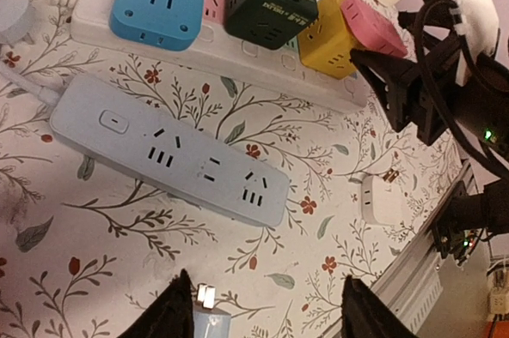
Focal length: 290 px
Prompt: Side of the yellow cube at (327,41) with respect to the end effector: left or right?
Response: right

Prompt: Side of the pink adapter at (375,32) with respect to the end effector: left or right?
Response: right

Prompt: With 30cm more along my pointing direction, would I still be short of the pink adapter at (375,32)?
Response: no

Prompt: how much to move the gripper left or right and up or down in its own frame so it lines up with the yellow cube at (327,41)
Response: 5.2cm right, then 6.4cm up

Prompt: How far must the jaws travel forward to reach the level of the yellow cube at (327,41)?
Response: 19.9cm

